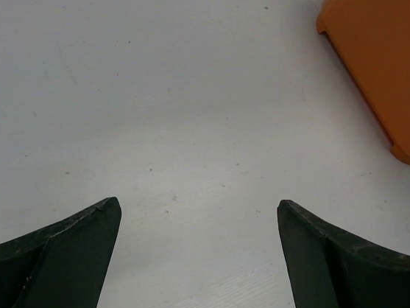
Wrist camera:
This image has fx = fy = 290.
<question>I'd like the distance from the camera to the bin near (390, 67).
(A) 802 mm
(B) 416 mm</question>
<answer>(B) 416 mm</answer>
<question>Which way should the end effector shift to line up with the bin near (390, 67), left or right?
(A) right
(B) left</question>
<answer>(A) right</answer>
